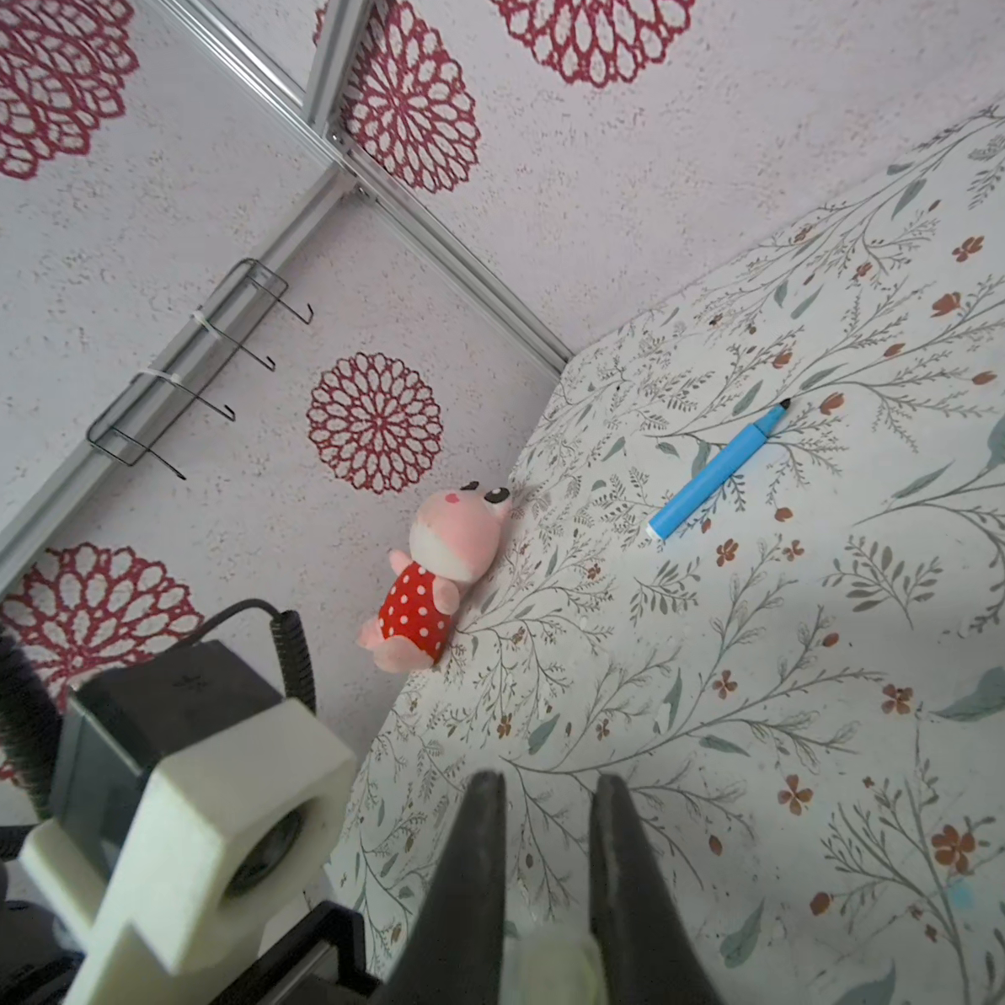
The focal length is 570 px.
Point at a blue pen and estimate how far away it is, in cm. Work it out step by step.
Pixel: (719, 472)
Endpoints: (653, 535), (793, 399)
Span in pixels = √((793 − 653)² + (535 − 399)²) = 195 px
Actual span ≈ 12.2 cm
Depth = focal length × actual span ÷ span in pixels = 570 × 12.2 ÷ 195 = 35.7 cm
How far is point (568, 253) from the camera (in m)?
0.708
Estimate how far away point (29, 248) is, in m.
0.549
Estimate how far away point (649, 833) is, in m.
0.275
